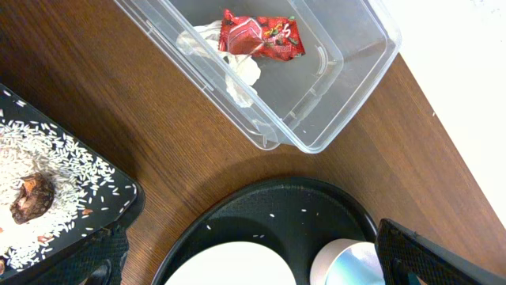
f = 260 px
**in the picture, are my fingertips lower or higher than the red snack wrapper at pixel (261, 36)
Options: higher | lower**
lower

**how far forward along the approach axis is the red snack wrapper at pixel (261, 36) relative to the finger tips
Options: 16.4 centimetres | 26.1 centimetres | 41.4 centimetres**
26.1 centimetres

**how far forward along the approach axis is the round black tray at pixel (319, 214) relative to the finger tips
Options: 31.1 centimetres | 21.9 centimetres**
21.9 centimetres

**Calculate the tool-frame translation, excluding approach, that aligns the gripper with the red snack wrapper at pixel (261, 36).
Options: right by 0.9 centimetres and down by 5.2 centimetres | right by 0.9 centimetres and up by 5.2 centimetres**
right by 0.9 centimetres and up by 5.2 centimetres

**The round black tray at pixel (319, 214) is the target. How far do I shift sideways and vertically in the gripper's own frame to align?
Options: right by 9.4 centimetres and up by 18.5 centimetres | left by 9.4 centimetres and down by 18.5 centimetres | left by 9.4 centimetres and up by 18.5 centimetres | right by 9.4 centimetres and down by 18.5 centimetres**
right by 9.4 centimetres and down by 18.5 centimetres

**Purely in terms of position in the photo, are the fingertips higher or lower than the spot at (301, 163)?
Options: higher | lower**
lower

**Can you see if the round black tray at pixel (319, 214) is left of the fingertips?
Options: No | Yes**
No

